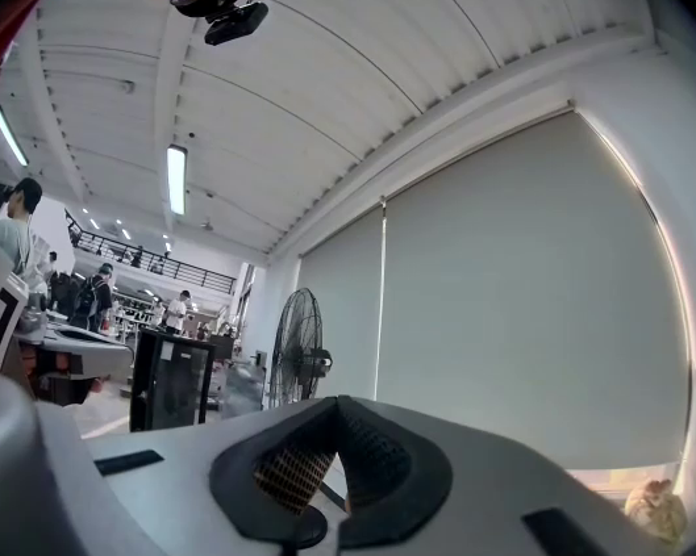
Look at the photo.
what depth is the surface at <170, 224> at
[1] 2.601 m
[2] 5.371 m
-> 1
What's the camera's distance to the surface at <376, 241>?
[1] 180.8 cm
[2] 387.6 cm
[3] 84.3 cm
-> 1
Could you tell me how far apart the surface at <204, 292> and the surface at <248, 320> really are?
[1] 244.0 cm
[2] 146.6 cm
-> 2
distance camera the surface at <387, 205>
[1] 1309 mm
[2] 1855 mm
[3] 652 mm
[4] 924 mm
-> 2
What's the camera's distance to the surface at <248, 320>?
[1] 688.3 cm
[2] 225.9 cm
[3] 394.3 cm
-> 3
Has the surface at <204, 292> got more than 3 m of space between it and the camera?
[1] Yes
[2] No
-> 1
